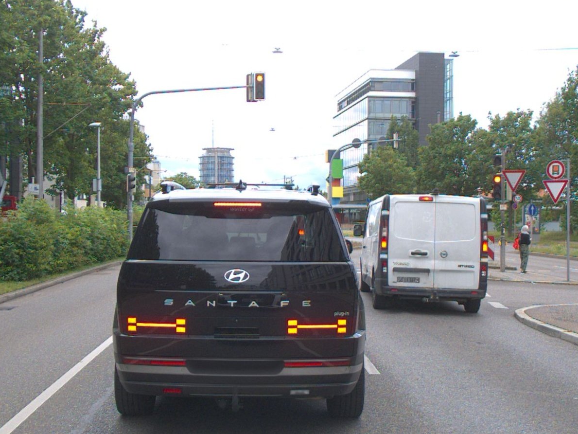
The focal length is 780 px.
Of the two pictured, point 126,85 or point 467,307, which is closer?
point 467,307

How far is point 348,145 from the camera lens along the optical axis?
48388 millimetres

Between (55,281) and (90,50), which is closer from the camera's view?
(55,281)

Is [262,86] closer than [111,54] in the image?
Yes

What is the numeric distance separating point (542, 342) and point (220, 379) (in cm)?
635

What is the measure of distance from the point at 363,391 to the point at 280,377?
26.7 inches

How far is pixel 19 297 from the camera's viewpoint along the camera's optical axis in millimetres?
15937

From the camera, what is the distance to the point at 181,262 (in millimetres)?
5151

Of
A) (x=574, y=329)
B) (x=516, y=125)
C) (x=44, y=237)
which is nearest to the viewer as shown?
(x=574, y=329)

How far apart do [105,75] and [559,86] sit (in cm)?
3703

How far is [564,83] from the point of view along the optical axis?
65684 millimetres

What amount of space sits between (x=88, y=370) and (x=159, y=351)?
3215mm

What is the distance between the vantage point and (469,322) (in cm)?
1198

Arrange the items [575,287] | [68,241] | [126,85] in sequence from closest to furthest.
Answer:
[68,241] < [575,287] < [126,85]

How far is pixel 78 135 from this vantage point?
149 feet

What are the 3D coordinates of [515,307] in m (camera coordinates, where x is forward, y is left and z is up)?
(15.01, -4.29, -1.64)

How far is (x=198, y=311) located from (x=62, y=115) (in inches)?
1546

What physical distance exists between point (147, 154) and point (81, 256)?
59.0 metres

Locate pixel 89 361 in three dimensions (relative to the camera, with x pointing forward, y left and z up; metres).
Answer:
(8.33, 2.13, -1.47)

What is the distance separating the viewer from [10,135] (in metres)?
42.8

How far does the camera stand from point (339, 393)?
5.18 m

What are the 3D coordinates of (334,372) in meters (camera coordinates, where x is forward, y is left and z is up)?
(5.21, -0.30, -0.98)

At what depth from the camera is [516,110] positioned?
203 ft
